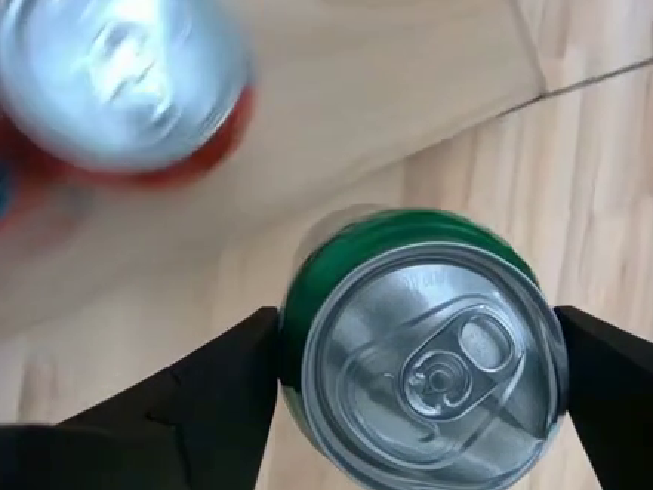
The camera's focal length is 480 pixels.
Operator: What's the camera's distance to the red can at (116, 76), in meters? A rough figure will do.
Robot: Approximately 0.12 meters.
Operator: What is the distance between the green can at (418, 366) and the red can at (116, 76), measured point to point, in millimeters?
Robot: It's about 97 millimeters.
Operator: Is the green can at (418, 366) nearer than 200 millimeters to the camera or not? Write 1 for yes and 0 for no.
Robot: 1
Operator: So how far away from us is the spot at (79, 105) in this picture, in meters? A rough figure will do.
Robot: Roughly 0.12 meters.
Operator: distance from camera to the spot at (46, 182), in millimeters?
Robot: 227 millimeters from the camera.
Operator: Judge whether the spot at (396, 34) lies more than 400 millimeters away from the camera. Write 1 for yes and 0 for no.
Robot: 0
